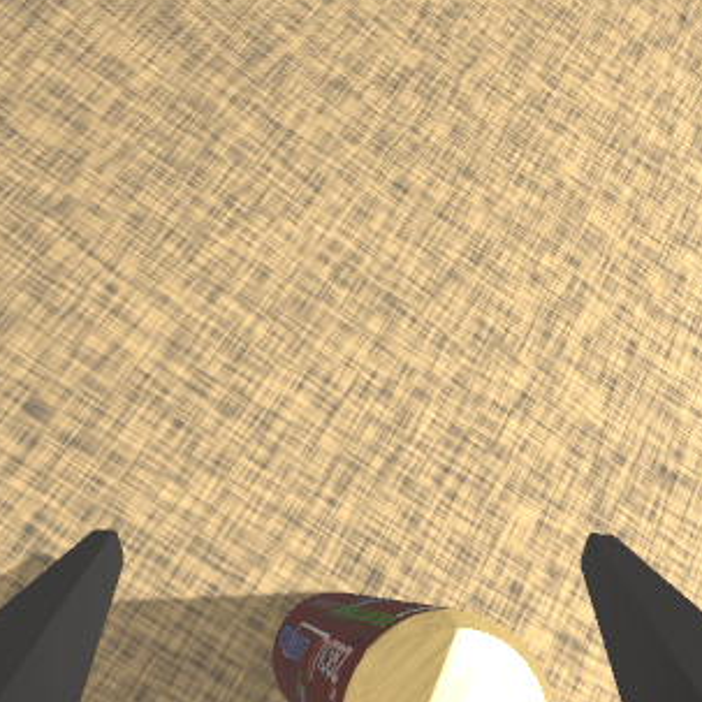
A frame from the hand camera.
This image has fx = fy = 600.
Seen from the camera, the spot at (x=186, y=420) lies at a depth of 10.4 in.
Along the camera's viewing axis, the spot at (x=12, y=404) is 9.9 in out.
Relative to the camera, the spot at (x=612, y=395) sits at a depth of 12.8 in.
